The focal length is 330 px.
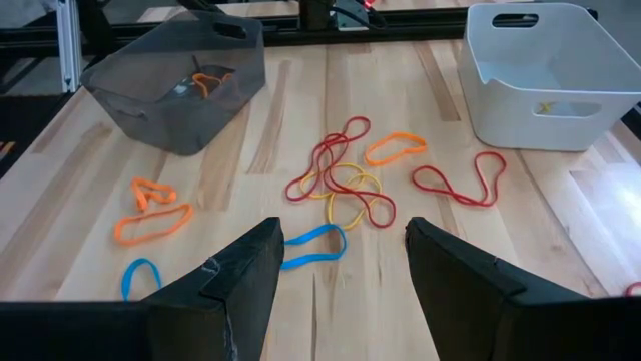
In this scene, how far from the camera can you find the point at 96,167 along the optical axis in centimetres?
37.5

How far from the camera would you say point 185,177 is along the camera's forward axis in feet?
1.175

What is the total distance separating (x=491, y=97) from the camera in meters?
0.329

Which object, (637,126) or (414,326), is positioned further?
(637,126)

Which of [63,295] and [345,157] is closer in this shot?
[63,295]

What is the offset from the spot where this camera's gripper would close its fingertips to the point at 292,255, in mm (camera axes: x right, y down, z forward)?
(-33, 50, 180)

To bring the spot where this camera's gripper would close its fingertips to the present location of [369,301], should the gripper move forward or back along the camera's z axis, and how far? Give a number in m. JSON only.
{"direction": "forward", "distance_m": 0.151}

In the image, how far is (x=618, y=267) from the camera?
267mm

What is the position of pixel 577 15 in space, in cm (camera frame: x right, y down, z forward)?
(32.0, -20.0, 39.7)

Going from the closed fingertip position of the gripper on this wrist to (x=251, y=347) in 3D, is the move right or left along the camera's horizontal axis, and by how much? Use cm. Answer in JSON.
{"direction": "left", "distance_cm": 2.5}

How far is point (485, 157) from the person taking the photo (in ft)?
1.160

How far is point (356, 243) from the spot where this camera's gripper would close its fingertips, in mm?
191

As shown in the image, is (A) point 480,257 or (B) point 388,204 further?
(B) point 388,204

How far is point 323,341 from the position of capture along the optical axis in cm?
24.2

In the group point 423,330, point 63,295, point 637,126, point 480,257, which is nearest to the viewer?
point 480,257

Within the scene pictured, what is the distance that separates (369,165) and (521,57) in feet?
0.973

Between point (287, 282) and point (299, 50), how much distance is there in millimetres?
390

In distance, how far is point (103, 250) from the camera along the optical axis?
0.303 meters

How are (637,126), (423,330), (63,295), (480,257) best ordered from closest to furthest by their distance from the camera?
(480,257) → (423,330) → (63,295) → (637,126)

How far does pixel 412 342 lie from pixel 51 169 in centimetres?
42.5

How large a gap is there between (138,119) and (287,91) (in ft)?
0.632

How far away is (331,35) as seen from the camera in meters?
0.525

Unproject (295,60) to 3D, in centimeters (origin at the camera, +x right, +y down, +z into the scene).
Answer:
(-3.4, -18.3, 50.9)

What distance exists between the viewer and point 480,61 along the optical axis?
464 mm

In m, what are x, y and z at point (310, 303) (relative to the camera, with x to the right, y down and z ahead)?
(-0.005, 0.100, 0.261)

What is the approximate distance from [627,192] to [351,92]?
0.316 meters

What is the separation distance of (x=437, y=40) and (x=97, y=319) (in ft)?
1.940
